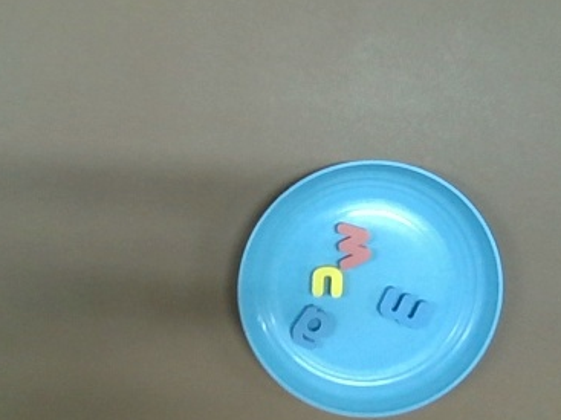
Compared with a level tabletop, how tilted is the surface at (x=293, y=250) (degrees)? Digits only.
10
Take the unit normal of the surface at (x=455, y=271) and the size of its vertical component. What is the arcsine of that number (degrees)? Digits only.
77
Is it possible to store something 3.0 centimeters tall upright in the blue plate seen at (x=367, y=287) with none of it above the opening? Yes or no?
No
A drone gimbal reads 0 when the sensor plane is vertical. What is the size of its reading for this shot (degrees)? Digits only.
84
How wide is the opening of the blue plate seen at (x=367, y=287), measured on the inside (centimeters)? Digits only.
18.7
